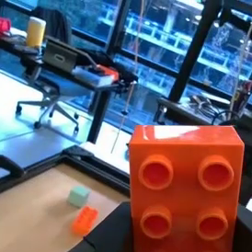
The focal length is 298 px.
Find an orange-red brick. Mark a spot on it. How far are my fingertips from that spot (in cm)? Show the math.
Where the fingertips would meet: pixel (179, 220), depth ≈ 11.0 cm
Orange-red brick: pixel (186, 221), depth ≈ 9.0 cm
Forward = object depth − fingertip depth = 9.0 − 11.0 = -2.0 cm
Right of the fingertips ≈ 0.0 cm
Down from the fingertips ≈ -0.3 cm
Distance = √(forward² + right² + down²) = √((-2.0)² + 0.0² + (-0.3)²) = 2.0 cm
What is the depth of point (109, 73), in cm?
221.2
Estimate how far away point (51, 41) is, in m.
2.036
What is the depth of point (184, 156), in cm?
8.3
